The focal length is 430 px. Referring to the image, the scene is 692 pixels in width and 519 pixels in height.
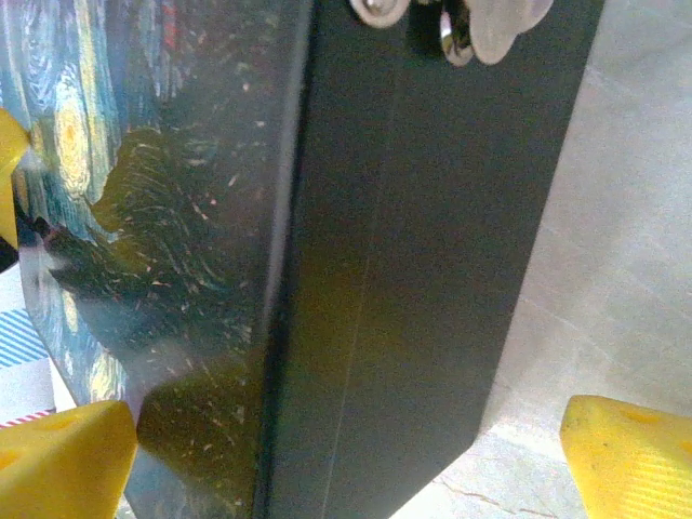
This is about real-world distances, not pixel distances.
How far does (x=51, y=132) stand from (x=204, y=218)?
0.085 meters

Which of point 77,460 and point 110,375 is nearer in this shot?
point 77,460

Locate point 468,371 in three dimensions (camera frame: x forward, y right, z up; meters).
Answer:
(0.107, 0.032, -0.028)

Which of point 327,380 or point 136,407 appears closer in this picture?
point 327,380

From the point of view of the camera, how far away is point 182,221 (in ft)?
0.221

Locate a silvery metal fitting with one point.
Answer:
(380, 10)

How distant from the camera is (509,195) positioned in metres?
0.091

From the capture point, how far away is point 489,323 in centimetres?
10.7

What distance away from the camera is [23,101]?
0.134 metres

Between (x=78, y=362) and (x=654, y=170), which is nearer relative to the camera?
(x=654, y=170)

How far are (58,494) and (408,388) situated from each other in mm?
64

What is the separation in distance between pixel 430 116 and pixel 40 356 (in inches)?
31.74

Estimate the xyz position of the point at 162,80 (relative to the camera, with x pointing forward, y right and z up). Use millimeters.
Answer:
(65, -27, 28)

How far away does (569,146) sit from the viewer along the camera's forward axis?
0.337 ft

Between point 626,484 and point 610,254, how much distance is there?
50 millimetres

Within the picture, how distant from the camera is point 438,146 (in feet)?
0.218

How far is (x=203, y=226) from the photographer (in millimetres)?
63

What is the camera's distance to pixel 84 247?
0.108m
